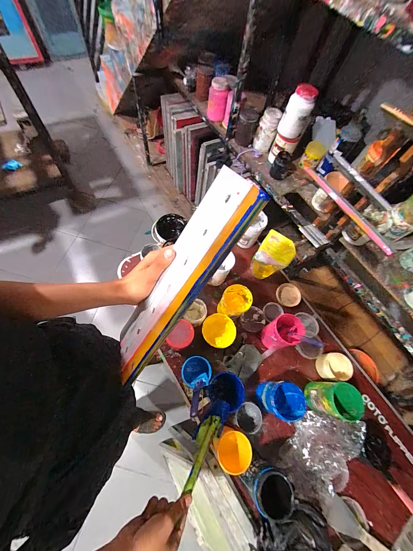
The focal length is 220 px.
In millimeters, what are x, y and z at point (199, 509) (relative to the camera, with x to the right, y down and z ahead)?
(-30, 1069, 991)

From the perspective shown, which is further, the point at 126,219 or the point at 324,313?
the point at 126,219

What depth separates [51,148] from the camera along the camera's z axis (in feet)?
5.259

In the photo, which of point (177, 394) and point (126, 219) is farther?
point (126, 219)

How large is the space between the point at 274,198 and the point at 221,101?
0.568 meters

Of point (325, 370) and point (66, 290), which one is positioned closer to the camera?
point (66, 290)

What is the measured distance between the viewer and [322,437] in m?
0.646

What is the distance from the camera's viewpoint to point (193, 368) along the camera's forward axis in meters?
0.687

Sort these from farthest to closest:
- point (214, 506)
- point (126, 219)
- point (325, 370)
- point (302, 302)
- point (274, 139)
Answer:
point (126, 219) > point (274, 139) > point (302, 302) > point (325, 370) > point (214, 506)

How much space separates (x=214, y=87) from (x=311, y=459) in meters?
1.523

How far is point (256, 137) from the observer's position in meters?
1.060

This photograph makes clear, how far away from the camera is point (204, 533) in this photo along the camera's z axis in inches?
37.17

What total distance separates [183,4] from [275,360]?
1.350 metres

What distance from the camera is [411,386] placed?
123.3cm

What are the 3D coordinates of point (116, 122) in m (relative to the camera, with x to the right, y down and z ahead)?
(-0.889, -1.515, 2.145)

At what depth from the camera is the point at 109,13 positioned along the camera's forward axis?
122.0 cm

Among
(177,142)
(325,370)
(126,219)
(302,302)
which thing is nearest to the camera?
(325,370)

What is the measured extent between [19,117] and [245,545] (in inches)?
92.67

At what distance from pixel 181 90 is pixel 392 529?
2.155 meters

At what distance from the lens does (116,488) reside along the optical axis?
1040 mm

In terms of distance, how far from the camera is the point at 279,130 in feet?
3.136

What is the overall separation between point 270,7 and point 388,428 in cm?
146.7

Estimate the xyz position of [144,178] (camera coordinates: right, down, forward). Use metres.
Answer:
(-0.541, -0.841, 1.890)
